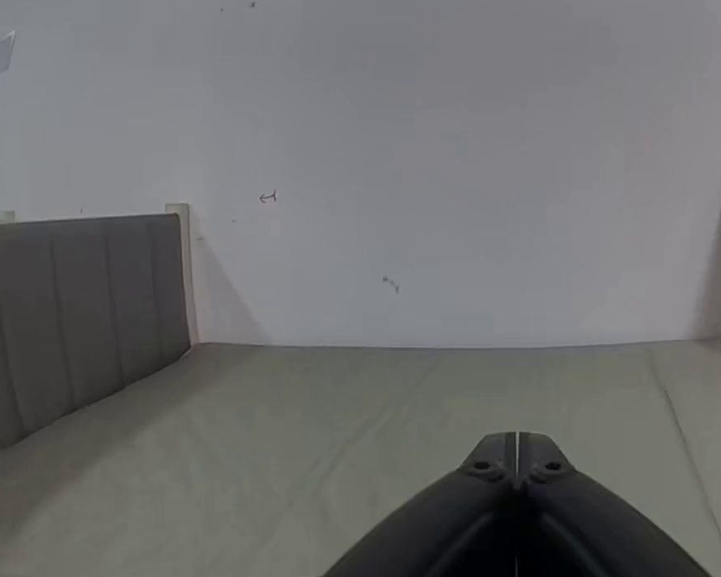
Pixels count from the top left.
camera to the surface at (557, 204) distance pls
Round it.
107 centimeters

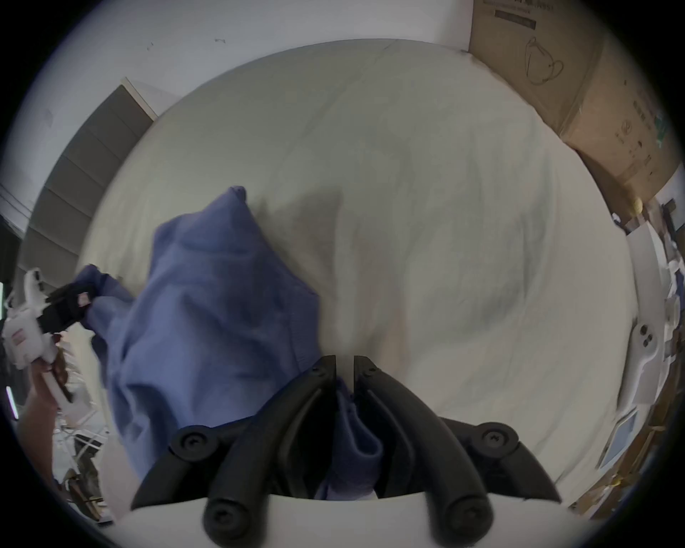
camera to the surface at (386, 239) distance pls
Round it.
14 centimeters

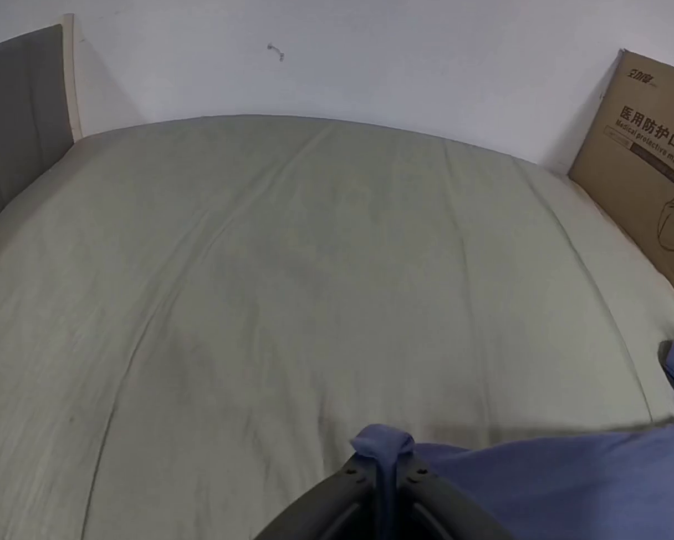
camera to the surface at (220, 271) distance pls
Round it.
29 centimeters

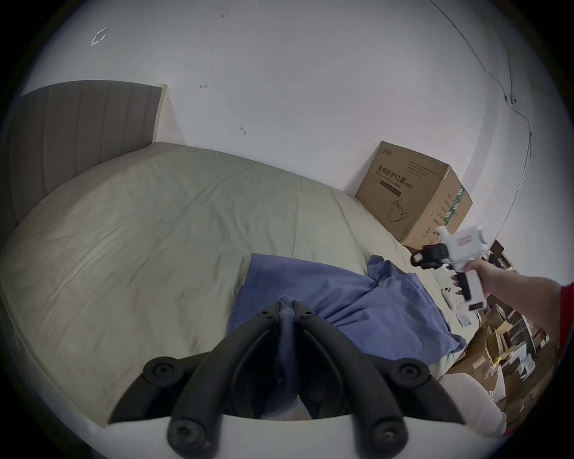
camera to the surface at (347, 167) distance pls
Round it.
113 centimeters

